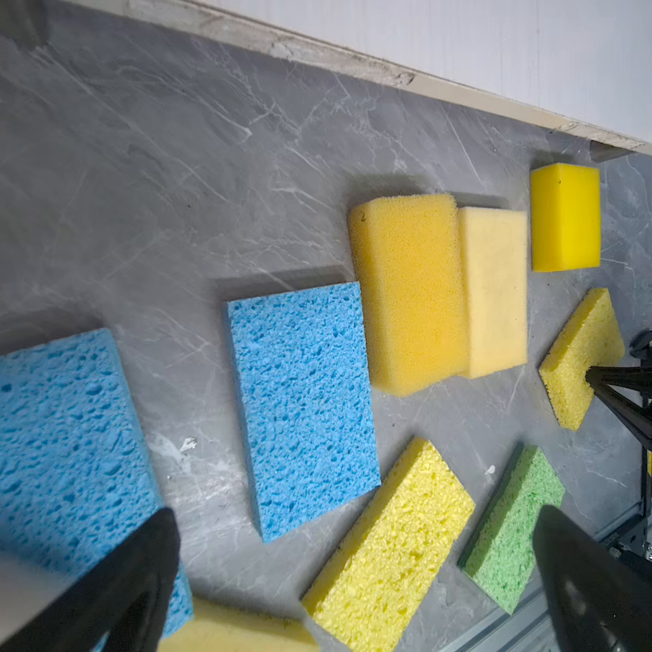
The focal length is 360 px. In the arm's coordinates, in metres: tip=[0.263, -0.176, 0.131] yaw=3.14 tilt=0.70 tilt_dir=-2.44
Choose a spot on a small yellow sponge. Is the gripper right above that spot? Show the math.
Small yellow sponge: pixel (368, 589)
Where the gripper would land: (236, 420)
Gap right in the image ≈ 0.078 m
Gap up in the image ≈ -0.112 m
Image right, in the arm's axes = (cos(yaw), sin(yaw)) = (cos(3.14), sin(3.14)) = (-1.000, 0.002)
Image up, in the arm's axes = (-sin(yaw), cos(yaw)) = (-0.002, -1.000)
Move = gap right · image right + gap up · image up = 0.078 · (-1.000, 0.002) + (-0.112) · (-0.002, -1.000) = (-0.078, 0.112) m
Target = tip + move = (0.263, -0.176) + (-0.078, 0.112) = (0.185, -0.064) m
Length of the move = √((-0.078)² + 0.112²) = 0.136 m
Lined up (within 0.02 m)? 0.136 ≥ 0.02, so no
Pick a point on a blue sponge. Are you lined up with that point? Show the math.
Blue sponge: pixel (2, 449)
Where the gripper would land: (236, 420)
Gap right in the image ≈ -0.085 m
Gap up in the image ≈ 0.006 m (measured parallel to the ground, though from here the point appears below the landing spot)
Image right, in the arm's axes = (cos(yaw), sin(yaw)) = (cos(3.14), sin(3.14)) = (-1.000, 0.002)
Image up, in the arm's axes = (-sin(yaw), cos(yaw)) = (-0.002, -1.000)
Move = gap right · image right + gap up · image up = -0.085 · (-1.000, 0.002) + 0.006 · (-0.002, -1.000) = (0.085, -0.006) m
Target = tip + move = (0.263, -0.176) + (0.085, -0.006) = (0.348, -0.182) m
Length of the move = √(0.085² + (-0.006)²) = 0.085 m
Lined up (within 0.02 m)? 0.085 ≥ 0.02, so no
